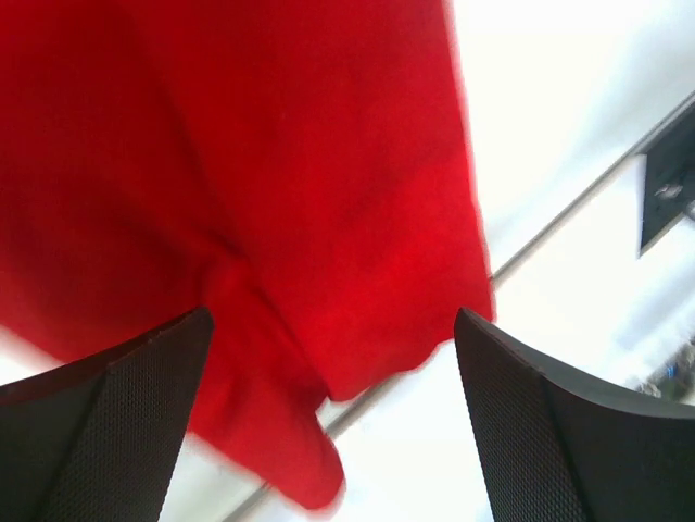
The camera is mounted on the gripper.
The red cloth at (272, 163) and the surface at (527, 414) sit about 12.2 cm from each other.
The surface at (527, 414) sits 8.6 cm from the camera.
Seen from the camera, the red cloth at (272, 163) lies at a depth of 16.3 cm.
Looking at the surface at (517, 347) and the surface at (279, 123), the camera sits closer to the surface at (517, 347).
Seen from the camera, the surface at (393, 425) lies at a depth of 31.5 cm.
